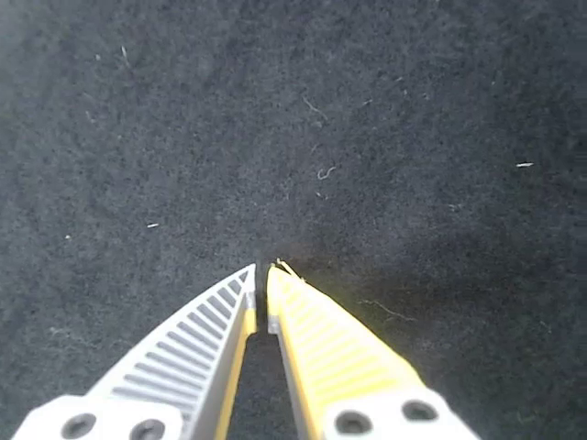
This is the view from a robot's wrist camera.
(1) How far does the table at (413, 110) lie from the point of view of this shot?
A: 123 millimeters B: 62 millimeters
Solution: A
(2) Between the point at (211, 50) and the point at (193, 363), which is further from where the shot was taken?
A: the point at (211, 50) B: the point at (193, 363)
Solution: A
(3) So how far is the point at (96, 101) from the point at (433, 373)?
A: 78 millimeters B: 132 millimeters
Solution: B
